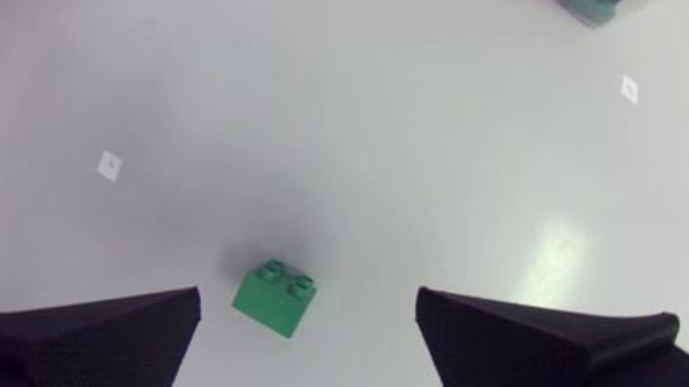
**Question:** distance the brick at (276, 297) and the surface at (384, 98)
a. 0.27m
b. 0.17m
c. 0.11m
**Answer:** c

**Question:** Which one is less deep in the scene, the brick at (276, 297) or the surface at (321, 283)?
a. the brick at (276, 297)
b. the surface at (321, 283)
**Answer:** a

**Question:** Depth reading at the surface at (468, 184)?
a. 0.18m
b. 0.33m
**Answer:** a

**Question:** the depth at the surface at (545, 260)?
a. 0.17m
b. 0.06m
c. 0.11m
**Answer:** a

**Question:** Depth to the surface at (409, 258), please.
a. 0.08m
b. 0.18m
**Answer:** b

**Question:** What's the camera depth reading for the surface at (370, 128)?
a. 0.09m
b. 0.26m
c. 0.18m
d. 0.13m
**Answer:** c

**Question:** I'm wondering how far the surface at (370, 128) is from the surface at (409, 258).
a. 0.07m
b. 0.10m
c. 0.05m
d. 0.04m
**Answer:** a

**Question:** What's the range from the camera to the surface at (106, 104)?
a. 0.19m
b. 0.41m
c. 0.09m
**Answer:** a

